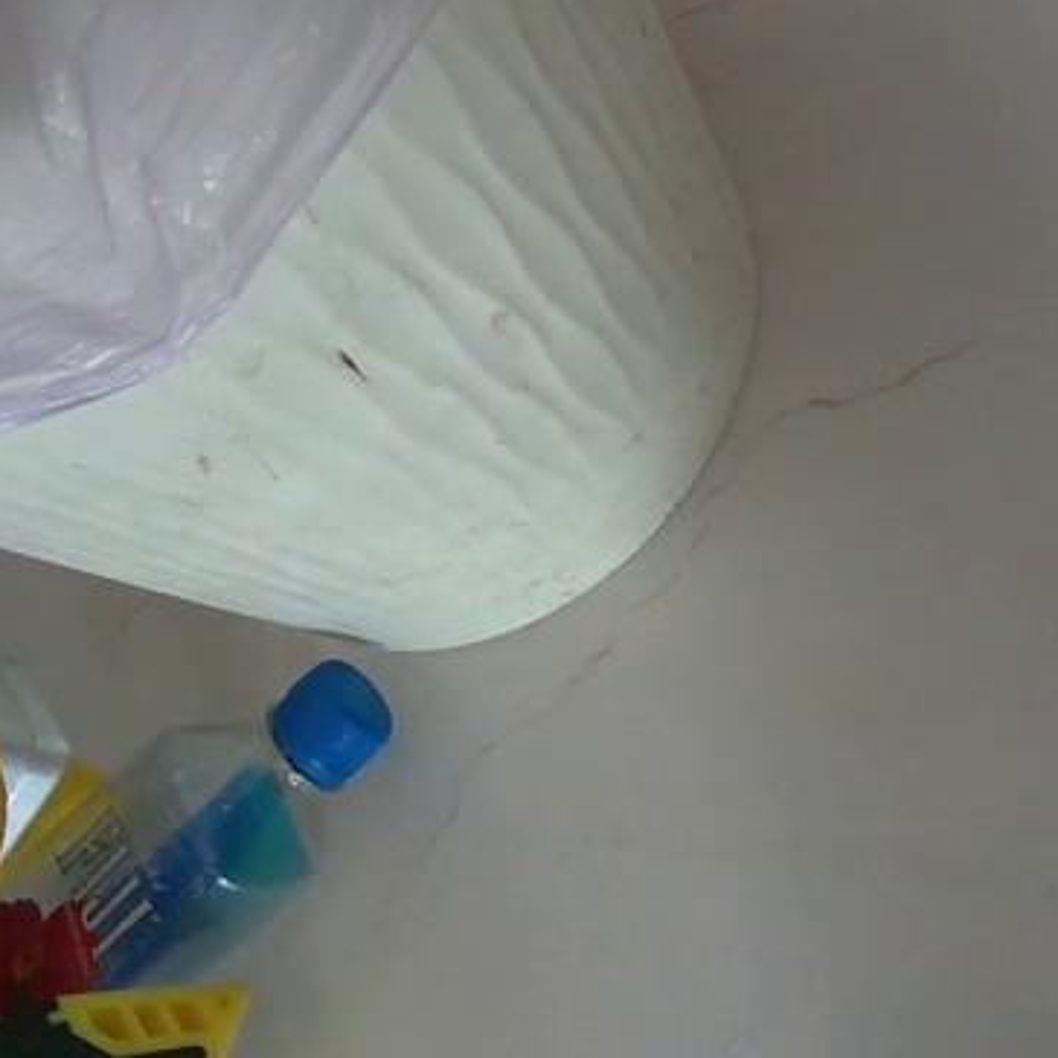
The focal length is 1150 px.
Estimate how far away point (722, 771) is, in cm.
30.0
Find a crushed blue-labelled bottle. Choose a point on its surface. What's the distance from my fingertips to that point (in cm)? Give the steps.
Where the fingertips would meet: pixel (563, 771), depth ≈ 9.4 cm
Crushed blue-labelled bottle: pixel (193, 844), depth ≈ 32.4 cm
Forward = object depth - fingertip depth = 32.4 - 9.4 = 23.0 cm
Right of the fingertips ≈ -10.2 cm
Down from the fingertips ≈ 10.4 cm
Total distance = sqrt(forward^2 + right^2 + down^2) = sqrt(23.0^2 + (-10.2)^2 + 10.4^2) = 27.2 cm
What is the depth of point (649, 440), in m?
0.302
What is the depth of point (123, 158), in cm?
13.8
